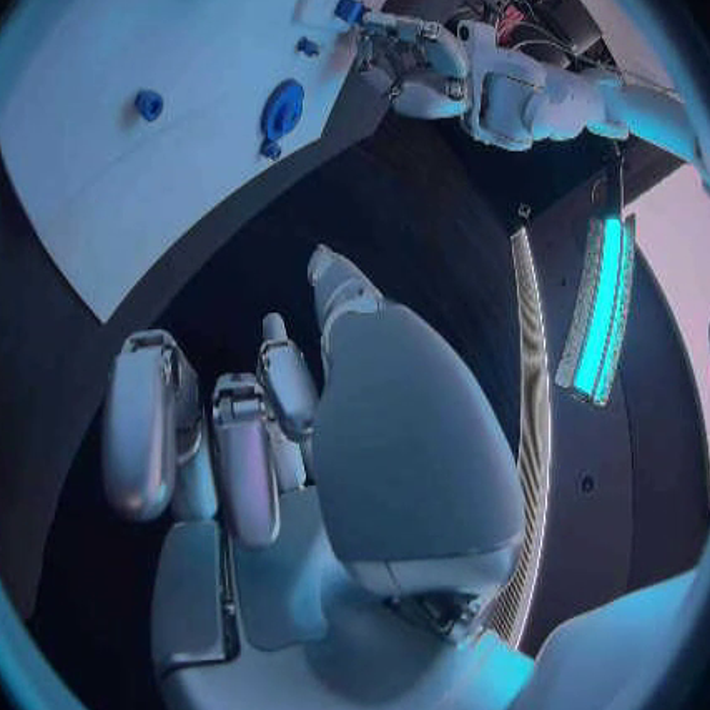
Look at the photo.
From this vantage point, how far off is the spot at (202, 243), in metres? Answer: I'd estimate 0.24 metres.
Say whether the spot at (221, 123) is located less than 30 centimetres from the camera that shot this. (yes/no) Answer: Yes.
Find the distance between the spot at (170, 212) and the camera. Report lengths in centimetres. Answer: Approximately 15 centimetres.
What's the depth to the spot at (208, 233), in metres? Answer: The camera is 0.24 metres from the spot at (208, 233).
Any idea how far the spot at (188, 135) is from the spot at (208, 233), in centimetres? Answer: Just about 15 centimetres.
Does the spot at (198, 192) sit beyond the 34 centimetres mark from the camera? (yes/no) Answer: No.
